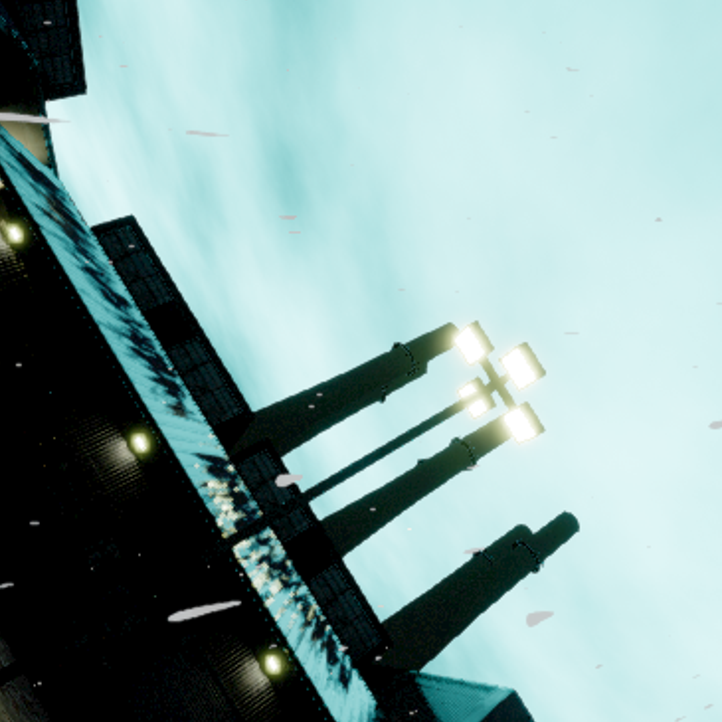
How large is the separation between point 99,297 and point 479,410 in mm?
14417

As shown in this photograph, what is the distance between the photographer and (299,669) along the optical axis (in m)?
17.3

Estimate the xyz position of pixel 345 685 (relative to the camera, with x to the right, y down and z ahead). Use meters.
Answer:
(-0.54, 11.04, 20.47)

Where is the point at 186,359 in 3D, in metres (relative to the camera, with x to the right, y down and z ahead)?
(-7.69, 0.14, 29.47)

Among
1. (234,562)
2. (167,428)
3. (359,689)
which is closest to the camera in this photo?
(234,562)

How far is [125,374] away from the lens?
19047 millimetres

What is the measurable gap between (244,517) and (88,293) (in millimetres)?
8584

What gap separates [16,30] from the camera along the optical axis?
72.3ft

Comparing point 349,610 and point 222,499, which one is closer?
point 222,499

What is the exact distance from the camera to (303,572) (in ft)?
89.2

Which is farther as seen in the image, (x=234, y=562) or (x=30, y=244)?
(x=30, y=244)

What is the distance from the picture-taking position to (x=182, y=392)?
24.7 meters

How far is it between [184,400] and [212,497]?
570cm

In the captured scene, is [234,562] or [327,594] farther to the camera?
[327,594]

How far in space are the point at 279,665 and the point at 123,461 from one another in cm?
946

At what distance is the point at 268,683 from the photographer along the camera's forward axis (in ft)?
73.5

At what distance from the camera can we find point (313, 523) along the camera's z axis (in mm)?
28125

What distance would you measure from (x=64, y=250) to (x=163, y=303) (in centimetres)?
880

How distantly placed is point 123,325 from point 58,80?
1171 centimetres

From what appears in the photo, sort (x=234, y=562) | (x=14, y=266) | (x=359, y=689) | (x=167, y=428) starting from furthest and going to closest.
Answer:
(x=14, y=266), (x=359, y=689), (x=167, y=428), (x=234, y=562)

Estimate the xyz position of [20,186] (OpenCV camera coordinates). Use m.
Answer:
(-10.18, -5.06, 21.03)

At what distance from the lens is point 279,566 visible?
22.1m

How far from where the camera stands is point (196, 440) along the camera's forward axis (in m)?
22.2
